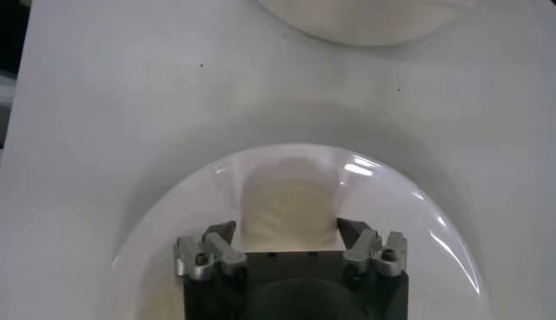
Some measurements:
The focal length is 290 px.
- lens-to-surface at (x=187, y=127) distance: 260 millimeters.
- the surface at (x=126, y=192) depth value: 250 millimeters.
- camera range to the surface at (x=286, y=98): 269 millimeters.
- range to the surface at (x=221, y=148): 260 millimeters.
